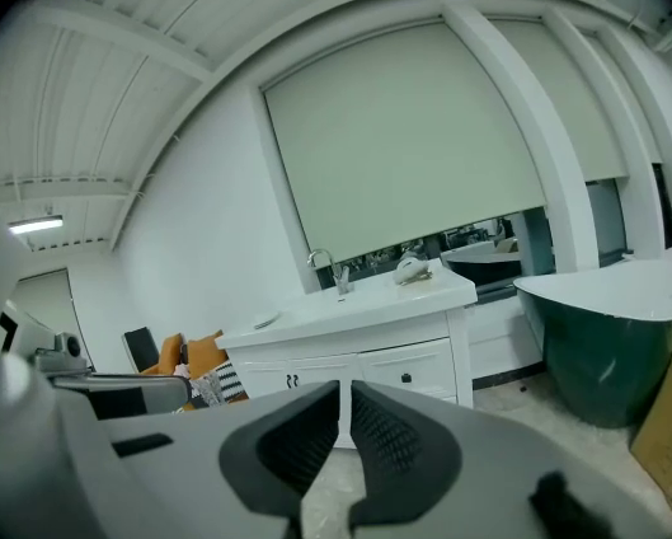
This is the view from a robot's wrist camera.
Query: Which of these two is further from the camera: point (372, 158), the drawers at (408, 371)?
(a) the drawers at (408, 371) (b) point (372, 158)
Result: b
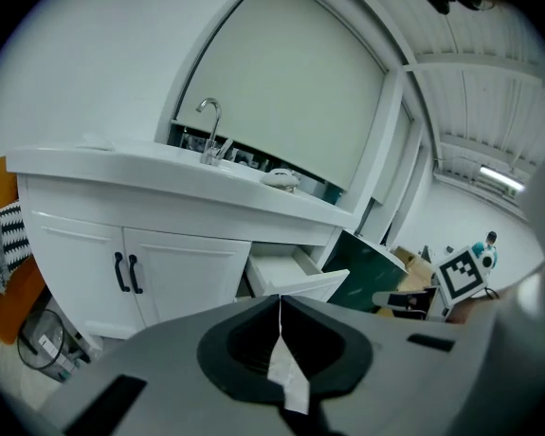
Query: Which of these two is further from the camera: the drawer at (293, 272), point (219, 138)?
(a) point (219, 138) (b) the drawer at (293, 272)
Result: a
